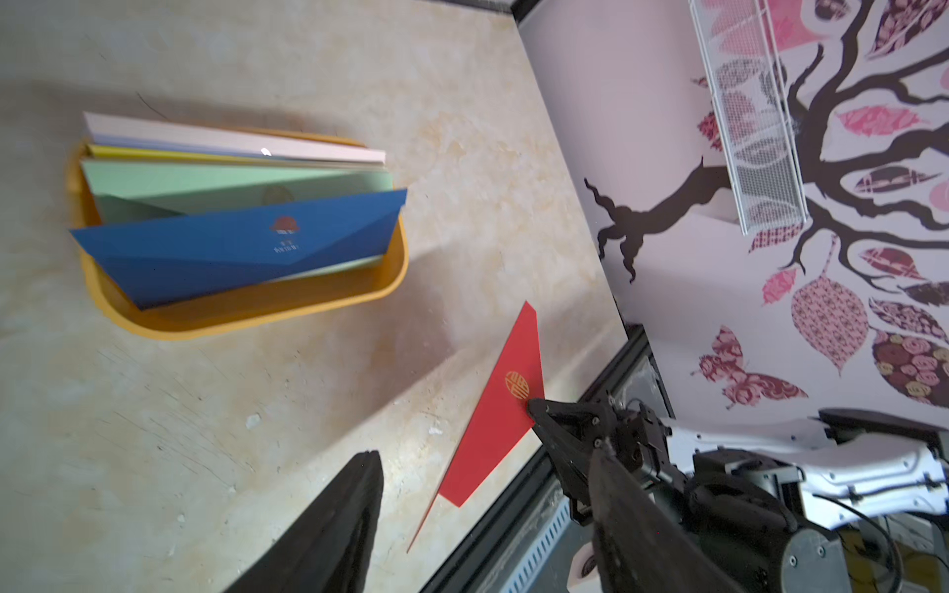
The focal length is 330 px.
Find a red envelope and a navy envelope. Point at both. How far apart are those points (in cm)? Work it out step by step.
Red envelope: pixel (493, 426), depth ≈ 26.1 cm
Navy envelope: pixel (231, 250), depth ≈ 25.4 cm
Gap across the image ≈ 23.9 cm
Depth gap = 26.1 - 25.4 = 0.7 cm
Distance = sqrt(gap across the image^2 + depth gap^2) = sqrt(23.9^2 + 0.7^2) = 23.9 cm
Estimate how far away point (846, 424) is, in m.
0.425
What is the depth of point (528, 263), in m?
0.597
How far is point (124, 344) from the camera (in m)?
0.274
